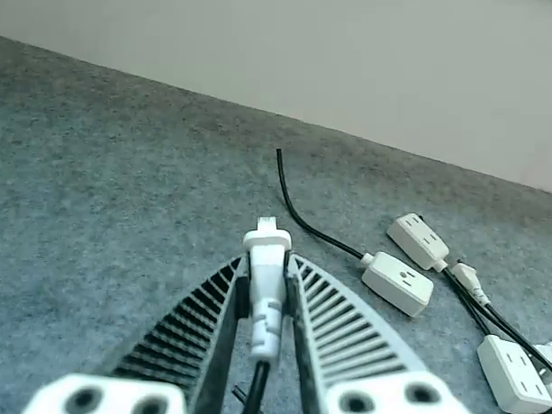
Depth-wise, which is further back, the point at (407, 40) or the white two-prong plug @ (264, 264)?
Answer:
the point at (407, 40)
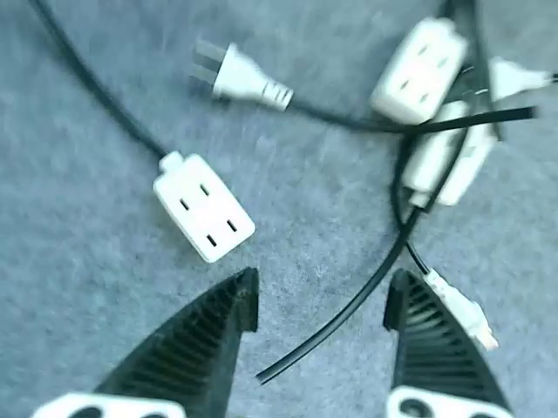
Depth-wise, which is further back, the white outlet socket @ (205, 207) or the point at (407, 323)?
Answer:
the white outlet socket @ (205, 207)
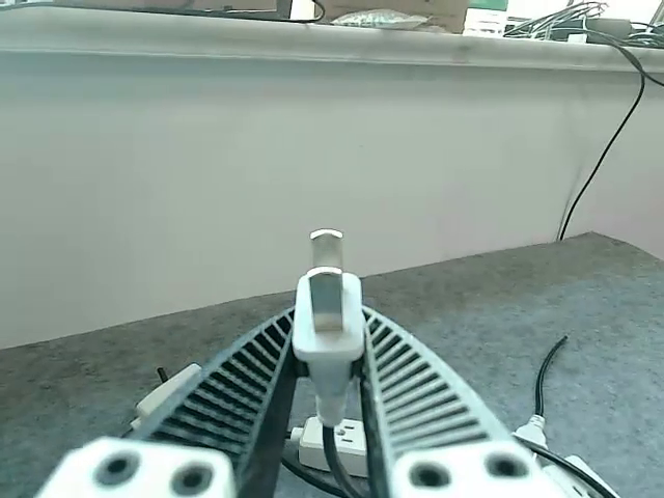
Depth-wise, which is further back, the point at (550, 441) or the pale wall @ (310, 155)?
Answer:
the pale wall @ (310, 155)
